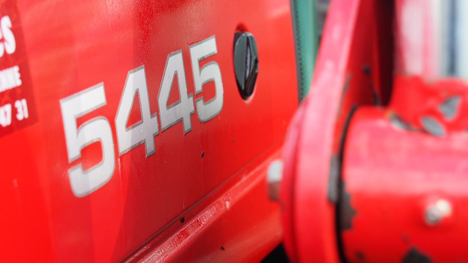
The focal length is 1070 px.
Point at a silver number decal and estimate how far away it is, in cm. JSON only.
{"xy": [86, 139], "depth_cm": 95.5}
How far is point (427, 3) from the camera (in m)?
0.796
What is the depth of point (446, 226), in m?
0.751
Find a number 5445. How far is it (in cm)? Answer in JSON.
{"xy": [147, 119], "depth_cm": 104.8}
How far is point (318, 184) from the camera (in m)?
0.756
